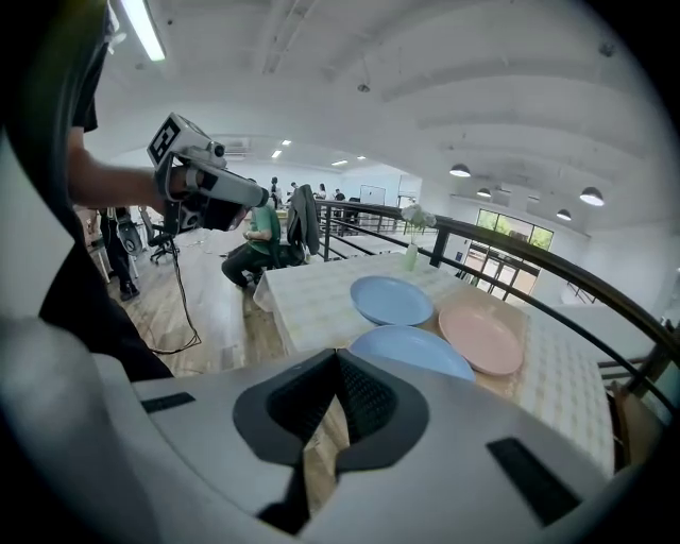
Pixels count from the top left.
depth reading for pixel (439, 328) = 376 millimetres.
farther item, pixel (372, 197) vs pixel (415, 173) = Pixel (372, 197).
depth of pixel (210, 145) = 151 millimetres.
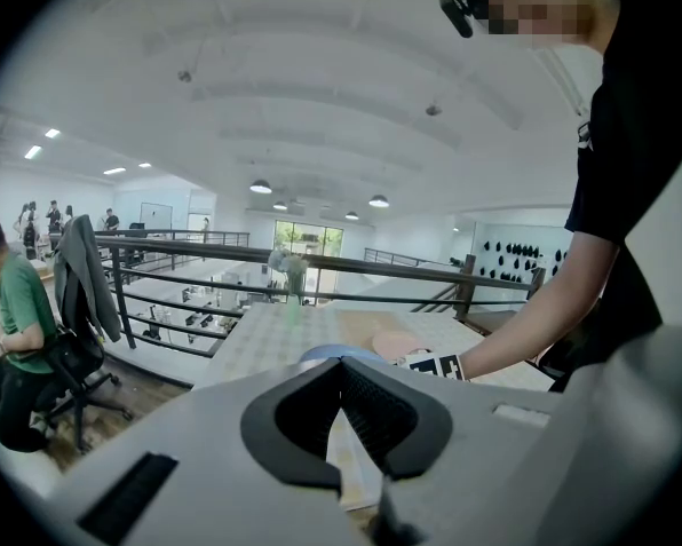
depth reading for pixel (444, 231) = 3630 millimetres.
farther item, pixel (367, 164) vs pixel (414, 127) = Pixel (367, 164).
depth of pixel (446, 184) = 3219 millimetres.
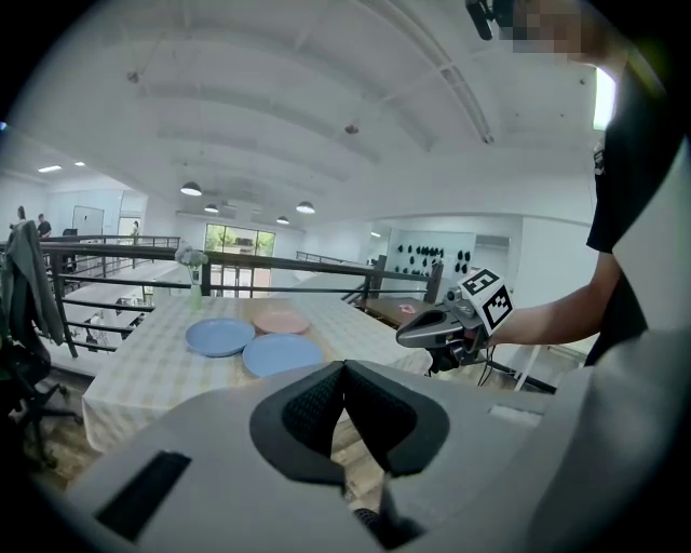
depth reading for pixel (320, 317) = 907 millimetres.
farther item, pixel (393, 359) vs pixel (349, 272) = Pixel (349, 272).
depth of pixel (471, 187) = 2112 millimetres.
